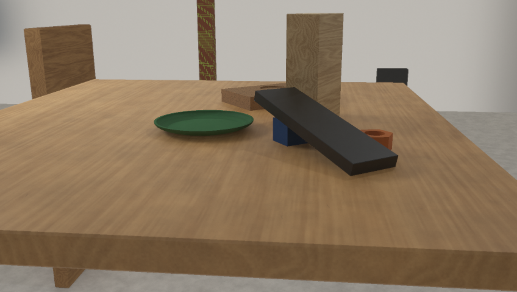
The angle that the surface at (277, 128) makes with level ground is 90 deg.
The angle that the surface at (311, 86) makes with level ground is 90 deg.
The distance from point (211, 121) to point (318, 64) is 17.9 centimetres.
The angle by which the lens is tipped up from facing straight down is 75 deg.
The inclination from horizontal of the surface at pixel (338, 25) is 90 deg.
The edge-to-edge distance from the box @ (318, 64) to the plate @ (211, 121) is 4.5 centimetres.
